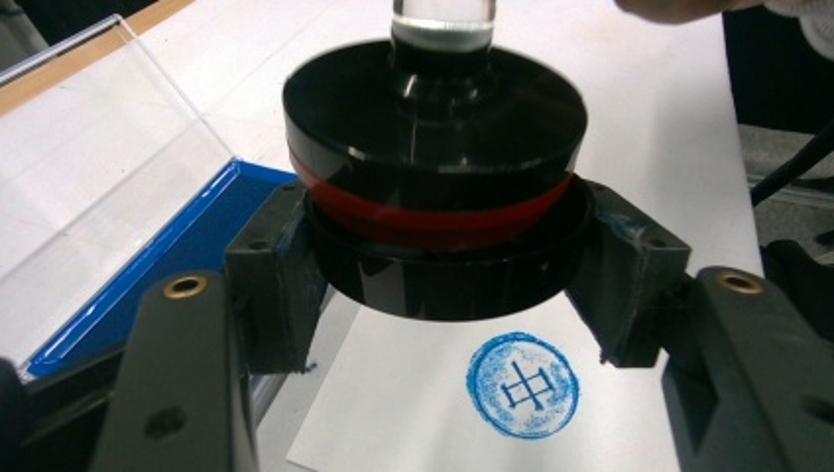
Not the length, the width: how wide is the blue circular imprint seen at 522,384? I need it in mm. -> approximately 40mm
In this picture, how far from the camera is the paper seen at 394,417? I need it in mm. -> approximately 159mm
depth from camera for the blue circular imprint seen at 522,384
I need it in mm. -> approximately 164mm
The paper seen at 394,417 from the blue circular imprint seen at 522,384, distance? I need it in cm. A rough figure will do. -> approximately 5cm
